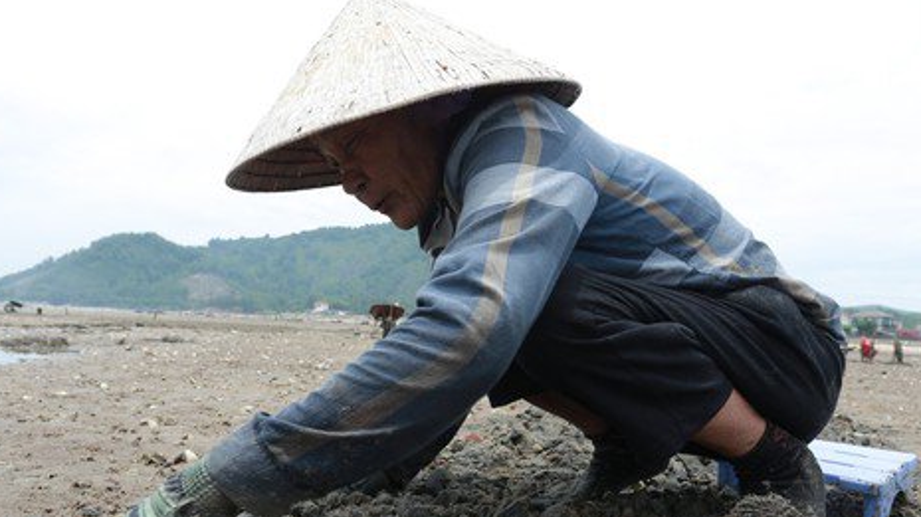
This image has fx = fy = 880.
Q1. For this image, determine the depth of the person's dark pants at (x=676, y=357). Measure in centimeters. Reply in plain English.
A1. Roughly 108.6 cm.

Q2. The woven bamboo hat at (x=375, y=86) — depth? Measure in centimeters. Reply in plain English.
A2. Depth: 102.6 cm.

